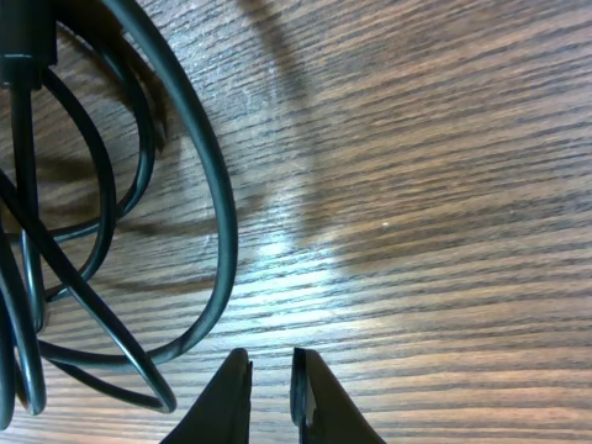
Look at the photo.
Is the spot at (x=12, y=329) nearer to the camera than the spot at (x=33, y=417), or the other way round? spot at (x=12, y=329)
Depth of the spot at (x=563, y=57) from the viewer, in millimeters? 66
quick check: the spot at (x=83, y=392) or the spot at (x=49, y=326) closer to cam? spot at (x=49, y=326)
